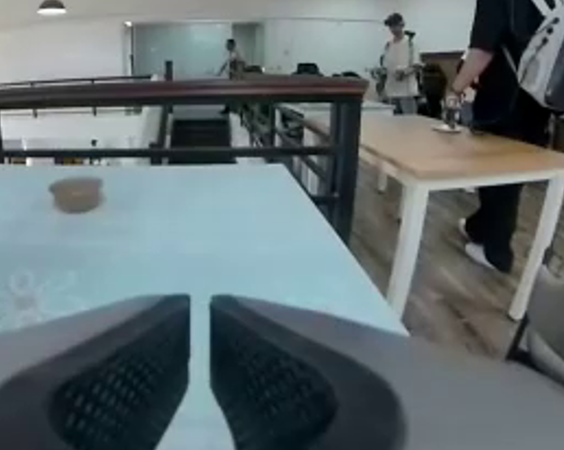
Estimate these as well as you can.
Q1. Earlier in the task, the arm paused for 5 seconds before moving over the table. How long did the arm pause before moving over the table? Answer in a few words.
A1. 5 seconds

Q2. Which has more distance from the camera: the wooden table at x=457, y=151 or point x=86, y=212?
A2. the wooden table at x=457, y=151

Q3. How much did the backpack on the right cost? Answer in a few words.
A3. Can't tell from the photo.

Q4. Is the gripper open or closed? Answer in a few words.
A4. Nearly closed, with a narrow gap.

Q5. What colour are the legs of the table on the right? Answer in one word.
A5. White

